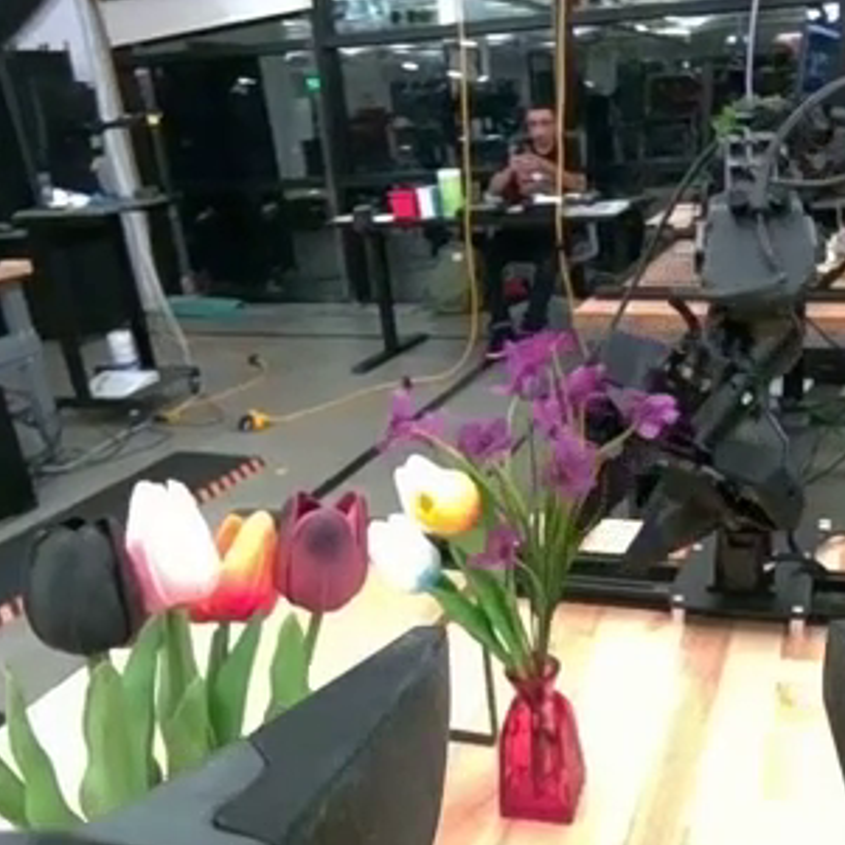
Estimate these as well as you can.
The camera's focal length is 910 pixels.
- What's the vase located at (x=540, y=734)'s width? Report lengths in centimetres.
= 5.4
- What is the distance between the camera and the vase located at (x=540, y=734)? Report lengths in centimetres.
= 60.8
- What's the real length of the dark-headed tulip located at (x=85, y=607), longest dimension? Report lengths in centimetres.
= 4.5
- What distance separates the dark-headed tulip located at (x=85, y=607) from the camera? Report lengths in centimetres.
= 29.3
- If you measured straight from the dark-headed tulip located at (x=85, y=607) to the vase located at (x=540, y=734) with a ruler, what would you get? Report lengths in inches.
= 14.4
